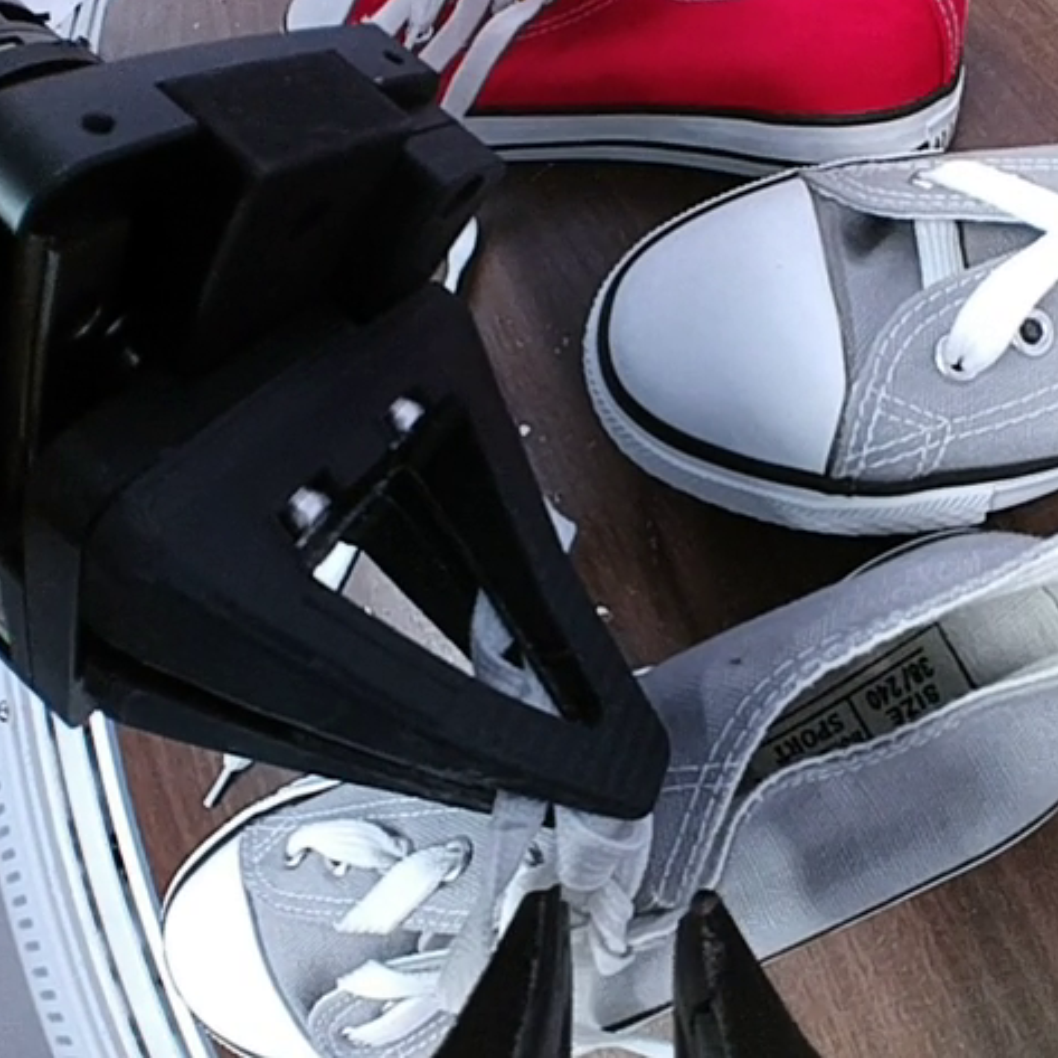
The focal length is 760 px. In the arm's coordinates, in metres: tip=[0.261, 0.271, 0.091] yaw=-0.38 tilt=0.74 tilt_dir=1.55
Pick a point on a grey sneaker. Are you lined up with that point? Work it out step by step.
Grey sneaker: pixel (332, 911)
Going straight down, the gripper lands at: (647, 901)
Gap right in the image ≈ -0.073 m
Gap up in the image ≈ -0.015 m
Image right, in the arm's axes = (cos(yaw), sin(yaw)) = (cos(-0.38), sin(-0.38)) = (0.929, -0.371)
Image up, in the arm's axes = (-sin(yaw), cos(yaw)) = (0.371, 0.929)
Move = gap right × image right + gap up × image up = -0.073 × (0.929, -0.371) + (-0.015) × (0.371, 0.929) = (-0.073, 0.013) m
New position = tip + move = (0.261, 0.271) + (-0.073, 0.013) = (0.188, 0.284) m
Distance to move = √((-0.073)² + 0.013²) = 0.074 m
Lined up (within 0.02 m)? 0.074 ≥ 0.02, so no
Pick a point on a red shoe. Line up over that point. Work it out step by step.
Red shoe: pixel (748, 79)
Going straight down, the gripper lands at: (647, 901)
Gap right in the image ≈ 0.025 m
Gap up in the image ≈ 0.175 m
Image right, in the arm's axes = (cos(yaw), sin(yaw)) = (cos(-0.38), sin(-0.38)) = (0.929, -0.371)
Image up, in the arm's axes = (-sin(yaw), cos(yaw)) = (0.371, 0.929)
Move = gap right × image right + gap up × image up = 0.025 × (0.929, -0.371) + 0.175 × (0.371, 0.929) = (0.088, 0.153) m
New position = tip + move = (0.261, 0.271) + (0.088, 0.153) = (0.349, 0.424) m
Distance to move = √(0.088² + 0.153²) = 0.177 m
Lined up already (within 0.02 m)? 0.177 ≥ 0.02, so no
